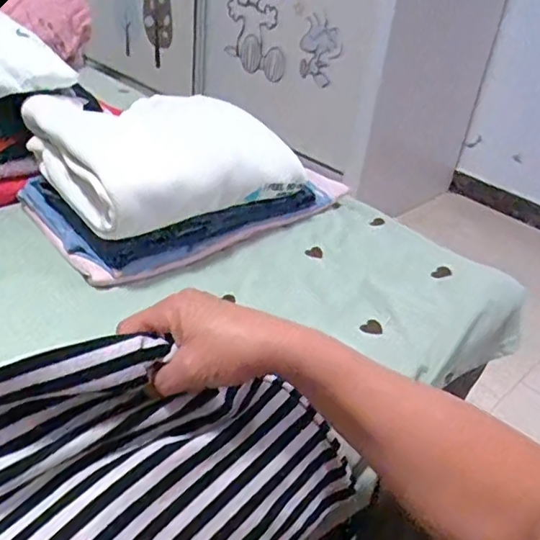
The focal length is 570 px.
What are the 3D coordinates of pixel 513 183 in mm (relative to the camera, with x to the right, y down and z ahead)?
(825, -295, 1931)

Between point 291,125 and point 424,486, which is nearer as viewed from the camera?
point 424,486

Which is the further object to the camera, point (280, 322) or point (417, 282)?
point (417, 282)

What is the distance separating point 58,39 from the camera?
115.7 cm

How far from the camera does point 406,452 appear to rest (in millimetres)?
376

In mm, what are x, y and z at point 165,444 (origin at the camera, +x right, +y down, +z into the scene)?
(-78, 129, 421)

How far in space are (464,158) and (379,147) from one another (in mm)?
317

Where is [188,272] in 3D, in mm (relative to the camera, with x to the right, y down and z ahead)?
(-95, 3, 660)

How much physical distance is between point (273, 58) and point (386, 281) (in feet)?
4.253

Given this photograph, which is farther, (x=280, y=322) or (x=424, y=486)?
(x=280, y=322)

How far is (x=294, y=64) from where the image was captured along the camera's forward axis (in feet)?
5.689

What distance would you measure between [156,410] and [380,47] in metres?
1.399

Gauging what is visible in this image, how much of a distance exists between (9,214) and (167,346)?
40.3 centimetres

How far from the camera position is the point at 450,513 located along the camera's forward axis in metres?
0.368

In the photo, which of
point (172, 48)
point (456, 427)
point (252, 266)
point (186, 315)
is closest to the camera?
point (456, 427)

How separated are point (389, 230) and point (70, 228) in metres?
0.418

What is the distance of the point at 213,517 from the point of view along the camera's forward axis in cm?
42.2

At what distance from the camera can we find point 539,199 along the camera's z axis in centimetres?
189.3

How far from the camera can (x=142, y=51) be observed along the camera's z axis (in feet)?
6.817

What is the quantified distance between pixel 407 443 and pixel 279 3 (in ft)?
4.984

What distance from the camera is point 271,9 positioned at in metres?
1.651

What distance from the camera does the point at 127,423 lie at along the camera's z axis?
416mm

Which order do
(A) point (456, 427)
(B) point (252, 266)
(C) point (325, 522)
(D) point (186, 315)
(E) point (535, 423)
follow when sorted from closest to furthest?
(A) point (456, 427)
(D) point (186, 315)
(C) point (325, 522)
(B) point (252, 266)
(E) point (535, 423)
